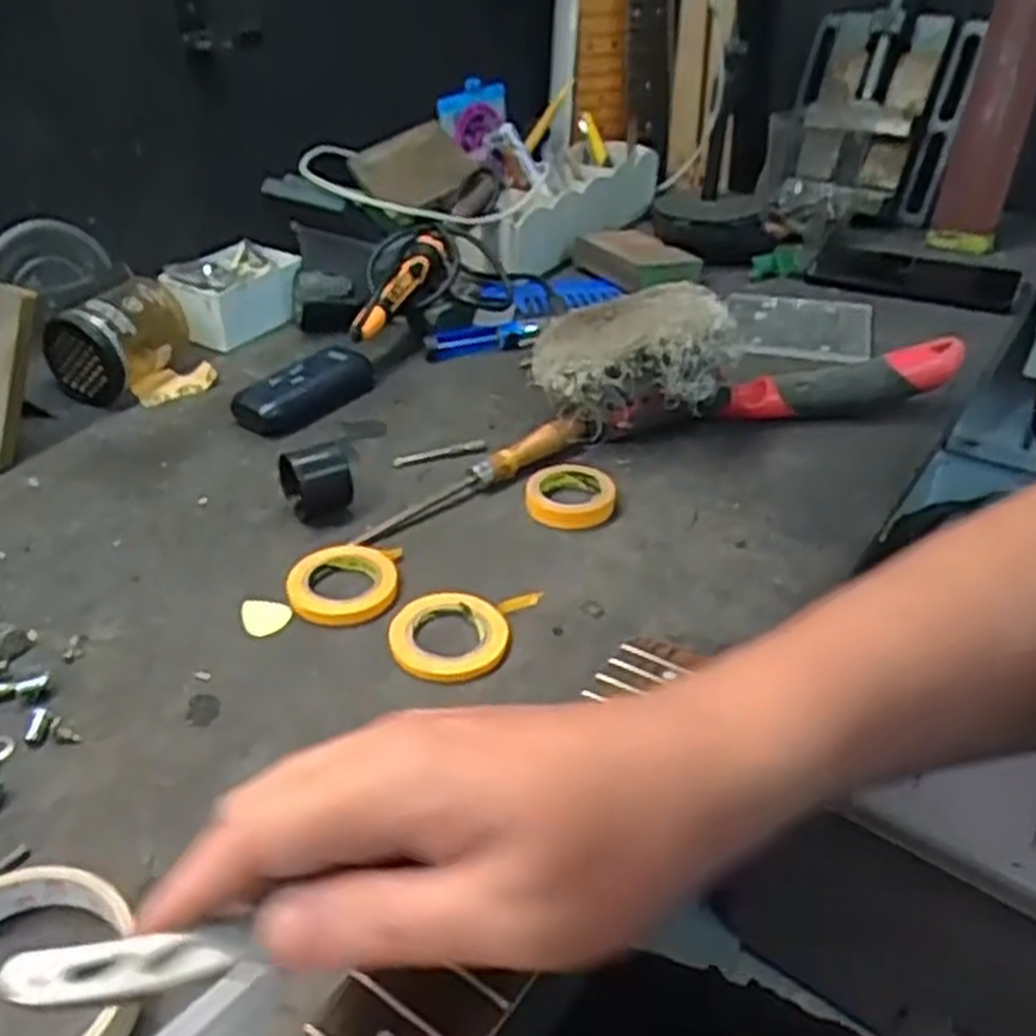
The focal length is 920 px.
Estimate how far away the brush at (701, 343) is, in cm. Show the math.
Opposite edges: (528, 371), (963, 341)
Physical size across the view ≈ 29.0 cm
Size in pixels = sqrt((963 - 528)^2 + (371 - 341)^2) = 436 px
Distance from the camera = focal length * physical size / size in pixels = 920 * 29.0 / 436 = 61.2 cm
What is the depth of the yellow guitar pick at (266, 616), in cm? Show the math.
Opposite edges: (240, 615), (292, 615)
Physical size across the view ≈ 2.8 cm
Size in pixels = 292 - 240 = 52 px
Distance from the camera = focal length * physical size / size in pixels = 920 * 2.8 / 52 = 49.5 cm
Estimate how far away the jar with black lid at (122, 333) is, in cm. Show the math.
Opposite edges: (52, 375), (182, 311)
Physical size across the view ≈ 11.3 cm
Size in pixels = sqrt((182 - 52)^2 + (375 - 311)^2) = 145 px
Distance from the camera = focal length * physical size / size in pixels = 920 * 11.3 / 145 = 71.7 cm
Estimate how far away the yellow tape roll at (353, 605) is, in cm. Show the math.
Opposite edges: (284, 585), (398, 585)
Physical size across the view ≈ 6.3 cm
Size in pixels = 398 - 284 = 114 px
Distance from the camera = focal length * physical size / size in pixels = 920 * 6.3 / 114 = 50.8 cm
